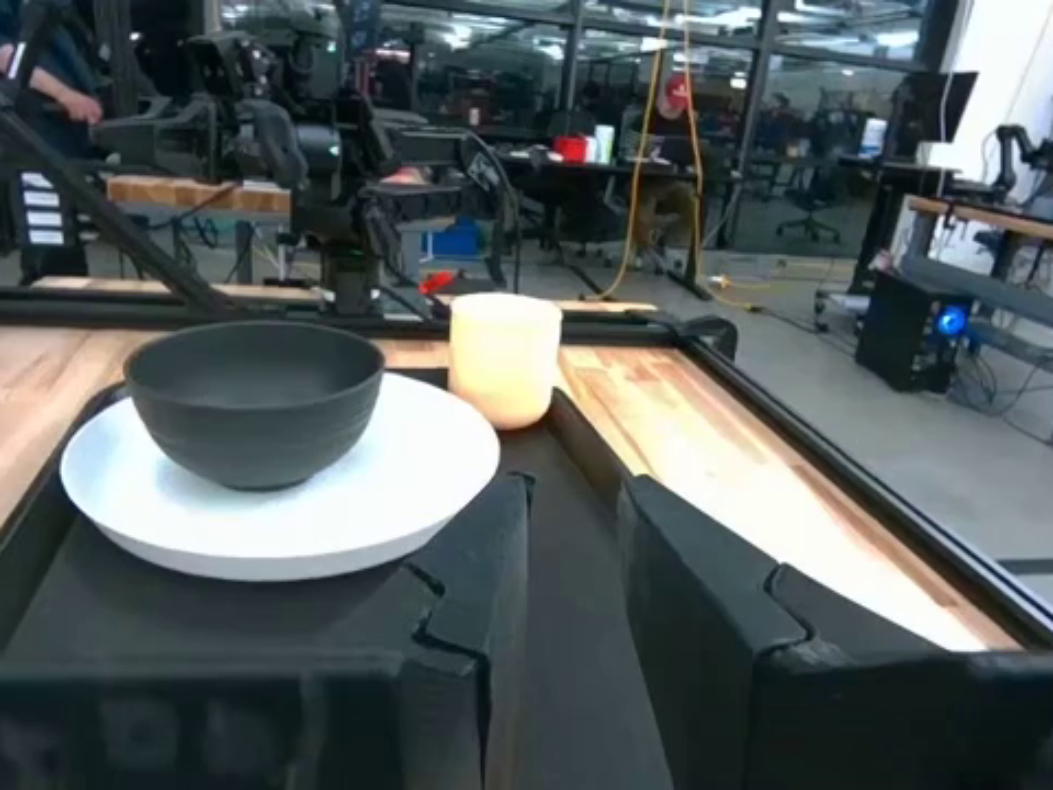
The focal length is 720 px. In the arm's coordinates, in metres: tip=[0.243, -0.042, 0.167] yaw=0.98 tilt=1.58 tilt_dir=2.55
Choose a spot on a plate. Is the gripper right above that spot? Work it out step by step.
Plate: pixel (327, 527)
Going straight down, the gripper lands: below the image
Gap right in the image ~ -0.108 m
Gap up in the image ~ 0.250 m
Image right, in the arm's axes = (cos(yaw), sin(yaw)) = (cos(0.98), sin(0.98)) = (0.557, 0.830)
Image up, in the arm's axes = (-sin(yaw), cos(yaw)) = (-0.830, 0.557)
Move = gap right * image right + gap up * image up = -0.108 * (0.557, 0.830) + 0.250 * (-0.830, 0.557) = (-0.268, 0.050) m
Target = tip + move = (0.243, -0.042) + (-0.268, 0.050) = (-0.025, 0.008) m
Distance to move = sqrt((-0.268)**2 + 0.050**2) = 0.273 m
Lined up (within 0.02 m)? 0.273 >= 0.02, so no
